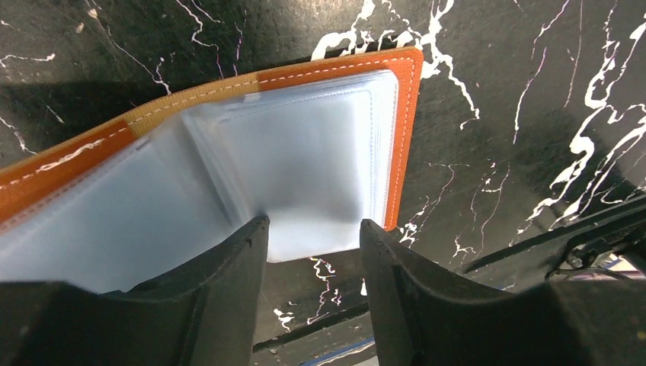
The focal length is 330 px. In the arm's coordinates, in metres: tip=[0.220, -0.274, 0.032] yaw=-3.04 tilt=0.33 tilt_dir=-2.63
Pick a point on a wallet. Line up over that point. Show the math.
Wallet: pixel (276, 142)
Spot straight below the gripper: (308, 217)
Offset right in the picture ≈ -0.012 m
Offset up in the picture ≈ 0.043 m
Picture right, in the arm's axes = (cos(yaw), sin(yaw)) = (cos(-3.04), sin(-3.04)) = (-0.995, -0.101)
Picture up, in the arm's axes = (-sin(yaw), cos(yaw)) = (0.101, -0.995)
Move = offset right × picture right + offset up × picture up = -0.012 × (-0.995, -0.101) + 0.043 × (0.101, -0.995) = (0.016, -0.042) m
Goal = tip + move = (0.220, -0.274) + (0.016, -0.042) = (0.236, -0.316) m
Distance to move = √(0.016² + (-0.042)²) = 0.045 m
Already lined up (within 0.02 m)? 0.045 ≥ 0.02, so no
